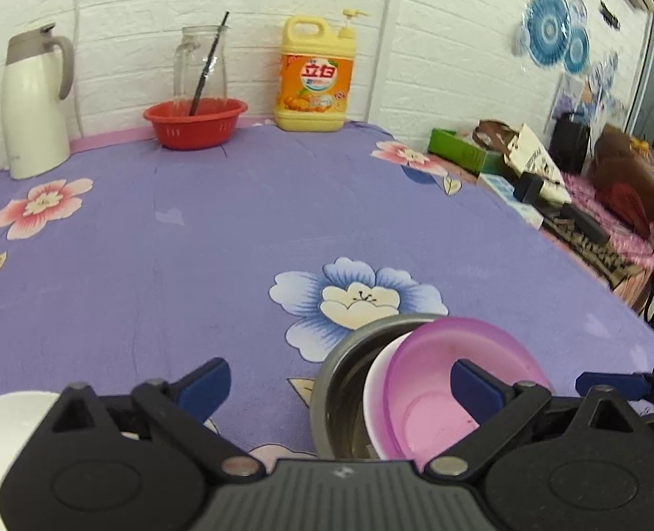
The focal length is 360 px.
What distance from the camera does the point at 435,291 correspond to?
1.008 ft

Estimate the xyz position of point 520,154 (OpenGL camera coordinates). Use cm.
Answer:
(51.4, 30.3, -82.2)

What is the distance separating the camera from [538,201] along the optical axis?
2.418 feet

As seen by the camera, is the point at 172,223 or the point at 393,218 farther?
the point at 393,218

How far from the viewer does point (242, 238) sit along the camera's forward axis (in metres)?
0.339

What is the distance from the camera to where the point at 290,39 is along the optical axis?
0.555 meters

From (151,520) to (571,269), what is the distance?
1.543 ft

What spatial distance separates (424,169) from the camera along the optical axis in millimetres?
566

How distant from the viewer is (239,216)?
0.373m

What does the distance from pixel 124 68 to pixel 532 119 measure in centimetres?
128.3

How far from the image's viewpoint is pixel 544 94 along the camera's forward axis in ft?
3.361

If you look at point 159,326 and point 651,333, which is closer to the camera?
point 159,326

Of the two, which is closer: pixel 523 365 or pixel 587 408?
pixel 587 408

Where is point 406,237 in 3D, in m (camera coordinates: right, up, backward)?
(0.086, 0.031, -0.377)

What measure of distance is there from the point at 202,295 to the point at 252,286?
4.1 centimetres

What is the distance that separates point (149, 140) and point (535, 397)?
679 millimetres

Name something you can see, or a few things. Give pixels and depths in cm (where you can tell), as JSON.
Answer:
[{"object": "red basket", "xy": [195, 121], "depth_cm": 48.3}, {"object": "steel bowl", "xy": [341, 379], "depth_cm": 17.9}, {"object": "yellow detergent bottle", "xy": [314, 83], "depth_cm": 61.1}, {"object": "cluttered bench", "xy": [574, 198]}, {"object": "white thermos", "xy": [35, 107]}, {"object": "pink plastic bowl", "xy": [423, 380], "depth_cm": 18.9}]

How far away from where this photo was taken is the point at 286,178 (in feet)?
1.535
